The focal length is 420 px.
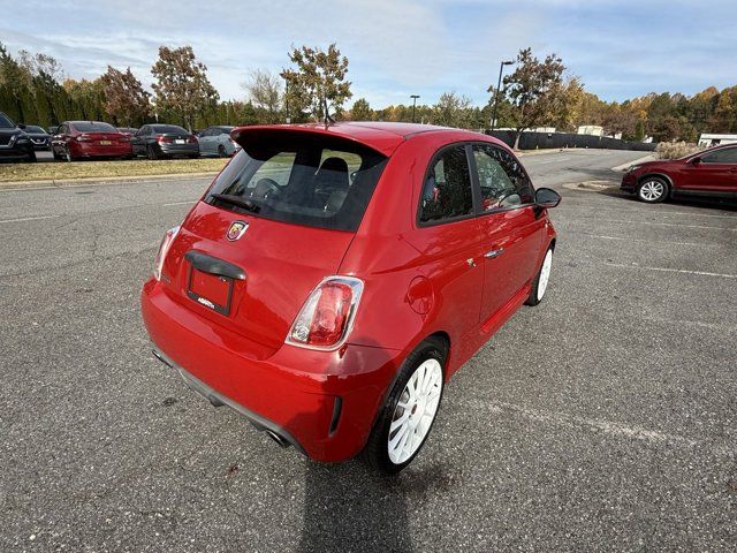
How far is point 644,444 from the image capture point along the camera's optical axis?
8.26ft

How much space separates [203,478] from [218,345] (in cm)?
72

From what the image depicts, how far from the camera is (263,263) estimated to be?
6.41 ft

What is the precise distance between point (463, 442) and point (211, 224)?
75.0 inches

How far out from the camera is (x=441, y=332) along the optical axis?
7.36ft

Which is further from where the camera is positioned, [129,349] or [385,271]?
[129,349]

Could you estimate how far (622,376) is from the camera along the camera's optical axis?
10.6ft

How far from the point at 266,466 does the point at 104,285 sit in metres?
3.29

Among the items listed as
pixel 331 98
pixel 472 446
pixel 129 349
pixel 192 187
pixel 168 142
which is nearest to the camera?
pixel 472 446

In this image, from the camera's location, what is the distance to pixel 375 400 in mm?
1877

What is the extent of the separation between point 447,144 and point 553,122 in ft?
139

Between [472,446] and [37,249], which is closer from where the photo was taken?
[472,446]

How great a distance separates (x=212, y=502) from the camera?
2.01 metres

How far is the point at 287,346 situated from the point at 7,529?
1.45 m

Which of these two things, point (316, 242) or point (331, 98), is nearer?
point (316, 242)

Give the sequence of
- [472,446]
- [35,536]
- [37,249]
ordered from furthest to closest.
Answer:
[37,249] → [472,446] → [35,536]

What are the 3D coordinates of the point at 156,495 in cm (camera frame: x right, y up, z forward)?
(-102, -106, 203)

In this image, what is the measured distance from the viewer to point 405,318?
1930mm

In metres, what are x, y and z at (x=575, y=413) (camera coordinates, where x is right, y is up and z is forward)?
(1.36, -0.90, 2.78)

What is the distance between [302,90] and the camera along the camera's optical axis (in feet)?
109

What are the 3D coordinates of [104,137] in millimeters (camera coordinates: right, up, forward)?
(-9581, 5030, 15281)

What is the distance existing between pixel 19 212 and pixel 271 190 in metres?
7.87

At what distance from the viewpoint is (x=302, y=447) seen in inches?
72.8
